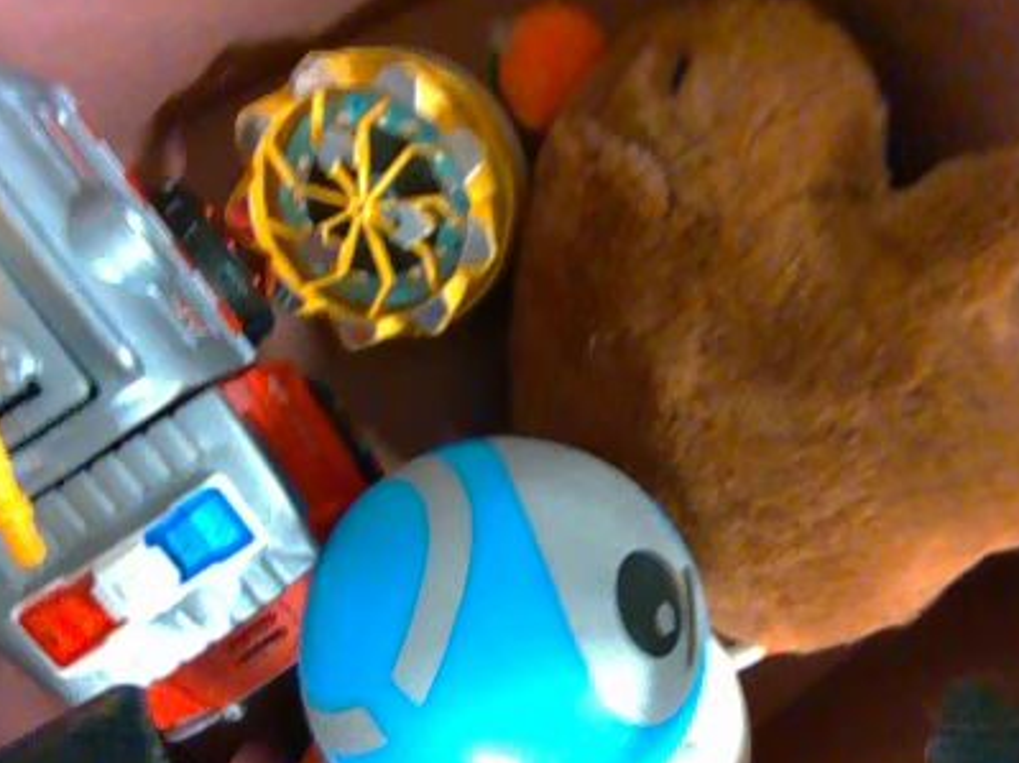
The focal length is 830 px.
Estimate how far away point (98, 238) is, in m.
0.107
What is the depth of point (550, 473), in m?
0.116
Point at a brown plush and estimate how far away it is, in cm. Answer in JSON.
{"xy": [777, 345], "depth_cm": 13.0}
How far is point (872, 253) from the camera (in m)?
0.127
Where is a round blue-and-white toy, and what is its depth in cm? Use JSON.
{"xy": [506, 636], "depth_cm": 10.4}
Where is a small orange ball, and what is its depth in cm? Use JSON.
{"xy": [558, 37], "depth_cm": 16.3}
